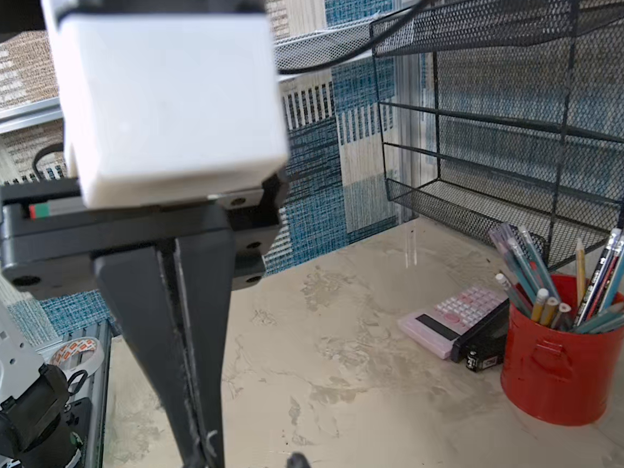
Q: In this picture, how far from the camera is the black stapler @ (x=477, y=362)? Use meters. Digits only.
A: 0.476
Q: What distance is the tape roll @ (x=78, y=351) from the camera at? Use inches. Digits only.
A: 23.1
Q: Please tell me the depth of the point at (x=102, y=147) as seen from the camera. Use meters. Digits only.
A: 0.047
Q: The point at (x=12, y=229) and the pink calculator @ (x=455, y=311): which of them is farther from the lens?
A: pink calculator @ (x=455, y=311)
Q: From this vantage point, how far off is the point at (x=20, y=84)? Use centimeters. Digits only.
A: 52.6
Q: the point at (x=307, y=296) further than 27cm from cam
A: Yes
